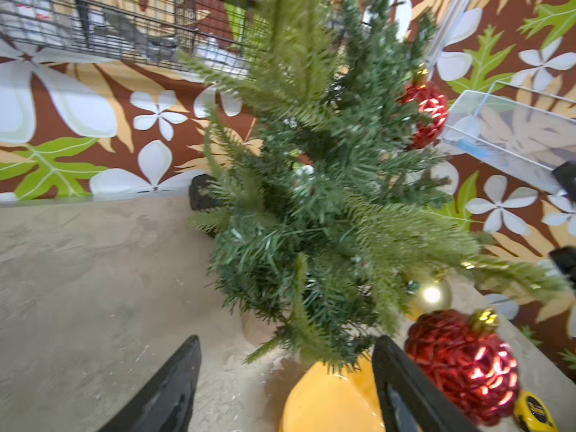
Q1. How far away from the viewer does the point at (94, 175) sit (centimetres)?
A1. 48.6 cm

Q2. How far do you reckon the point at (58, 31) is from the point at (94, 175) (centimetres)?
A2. 30.4 cm

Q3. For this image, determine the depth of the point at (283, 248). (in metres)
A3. 0.195 m

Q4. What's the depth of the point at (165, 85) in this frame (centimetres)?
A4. 44.7 cm

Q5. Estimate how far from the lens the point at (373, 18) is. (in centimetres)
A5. 15.1 cm

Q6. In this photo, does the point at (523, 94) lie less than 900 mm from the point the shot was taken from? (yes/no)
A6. yes

